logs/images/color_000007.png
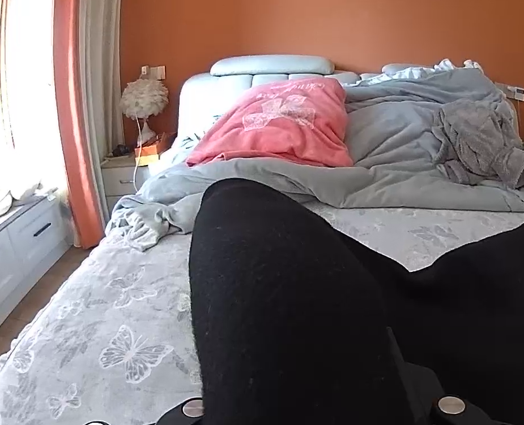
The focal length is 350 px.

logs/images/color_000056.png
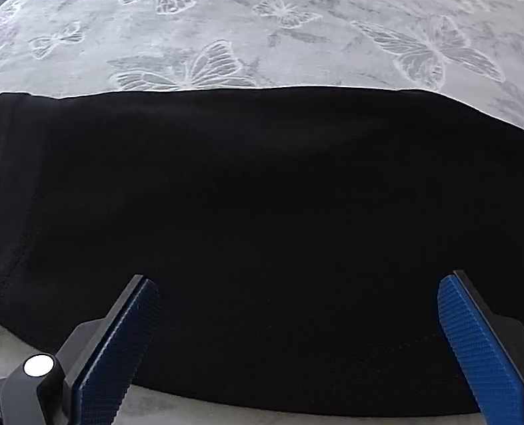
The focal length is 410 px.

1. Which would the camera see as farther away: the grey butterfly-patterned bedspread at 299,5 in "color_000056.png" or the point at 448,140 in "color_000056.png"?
the grey butterfly-patterned bedspread at 299,5 in "color_000056.png"
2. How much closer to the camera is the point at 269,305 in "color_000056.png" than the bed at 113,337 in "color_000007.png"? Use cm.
36cm
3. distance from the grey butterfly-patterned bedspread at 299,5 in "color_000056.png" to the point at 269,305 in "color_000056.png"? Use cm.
35cm
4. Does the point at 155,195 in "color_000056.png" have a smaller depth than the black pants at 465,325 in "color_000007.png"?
no
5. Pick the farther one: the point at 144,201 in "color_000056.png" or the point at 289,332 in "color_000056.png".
the point at 144,201 in "color_000056.png"
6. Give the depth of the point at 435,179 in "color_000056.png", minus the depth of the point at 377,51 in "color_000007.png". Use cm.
-152cm
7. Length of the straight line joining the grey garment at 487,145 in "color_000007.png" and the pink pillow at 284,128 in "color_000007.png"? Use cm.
76cm
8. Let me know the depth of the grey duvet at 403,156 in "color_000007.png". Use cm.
128cm
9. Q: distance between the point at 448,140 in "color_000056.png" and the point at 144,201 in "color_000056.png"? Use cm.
21cm
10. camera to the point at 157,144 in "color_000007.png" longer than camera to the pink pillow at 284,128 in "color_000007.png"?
yes
